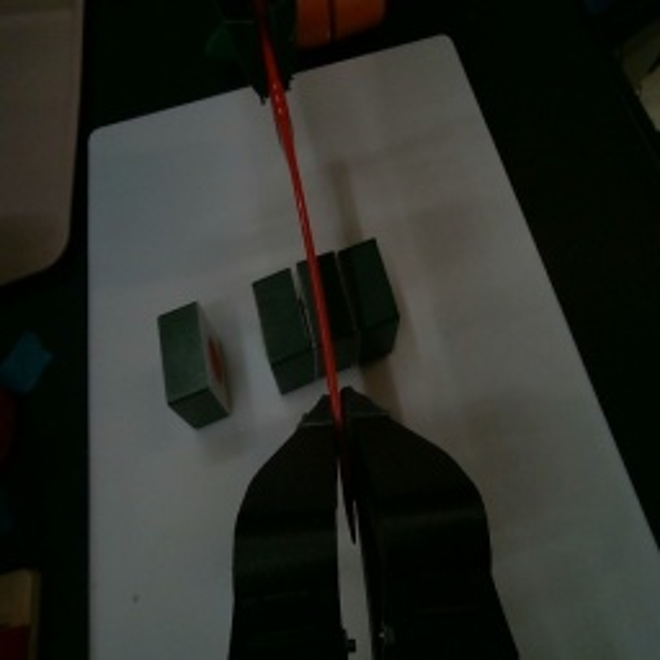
What is the depth value of point (269,375), in cm?
20.1

Say how far point (101,238) is from point (60,264). (in cm)
2.6

What's the camera depth reading for point (60,264), in cm?
23.6

Find the depth of point (375,225). (in cm)
22.8

Depth of point (101,238) from the viewer, in cm?
23.9

I'd like the distance from the camera to point (594,411). (in cm)
18.4

What is the distance between the camera and point (328,233), in cm?
22.9

